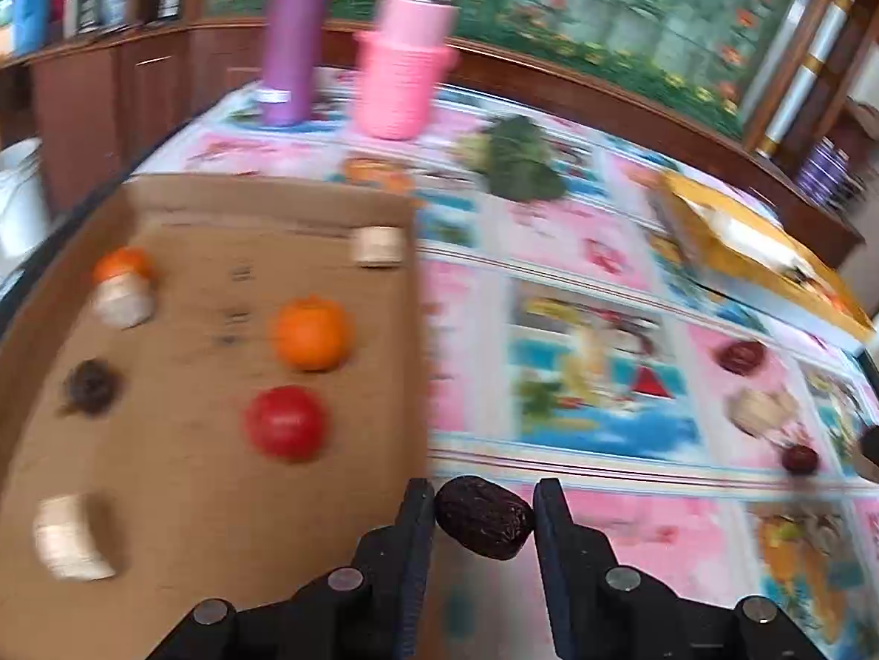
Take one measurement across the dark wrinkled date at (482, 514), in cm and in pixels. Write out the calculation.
Actual size: about 2.0 cm
Edges: (466, 548), (498, 484)
Size in the image = sqrt((498 - 466)^2 + (548 - 484)^2) = 72 px
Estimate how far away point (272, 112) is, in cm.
36.3
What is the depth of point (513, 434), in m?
0.221
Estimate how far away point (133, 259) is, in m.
0.186
